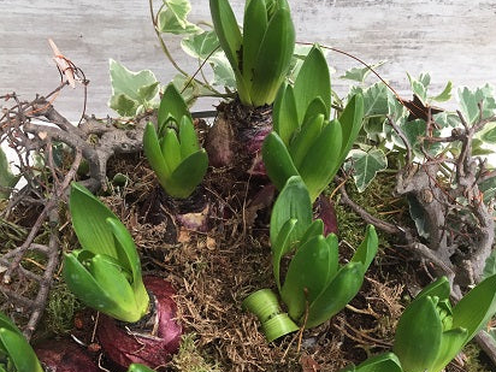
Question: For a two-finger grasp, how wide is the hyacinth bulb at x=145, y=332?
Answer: 5.0 centimetres

